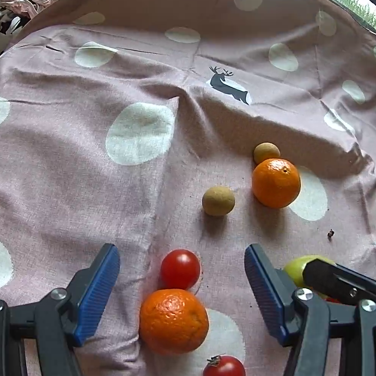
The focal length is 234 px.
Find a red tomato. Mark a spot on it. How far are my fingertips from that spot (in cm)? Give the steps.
Where the fingertips would meet: at (185, 249), depth ≈ 13.1 cm
Red tomato: at (180, 269), depth ≈ 14.0 cm
Ahead = object depth - fingertip depth = 14.0 - 13.1 = 0.9 cm
Right of the fingertips ≈ -0.3 cm
Down from the fingertips ≈ 1.6 cm
Straight-line distance = √(ahead² + right² + down²) = √(0.9² + (-0.3)² + 1.6²) = 1.9 cm
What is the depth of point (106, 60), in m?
0.27
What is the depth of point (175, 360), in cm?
12.4
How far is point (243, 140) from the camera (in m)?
0.24
